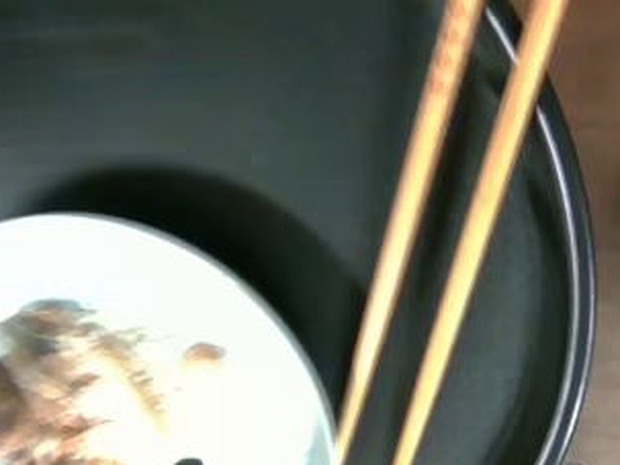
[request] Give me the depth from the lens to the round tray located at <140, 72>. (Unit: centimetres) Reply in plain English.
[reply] The round tray located at <140, 72> sits about 25.0 centimetres away.
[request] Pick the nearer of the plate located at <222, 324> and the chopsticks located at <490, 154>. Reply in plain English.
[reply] The chopsticks.
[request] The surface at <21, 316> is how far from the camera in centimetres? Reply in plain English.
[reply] The depth is 28.3 centimetres.
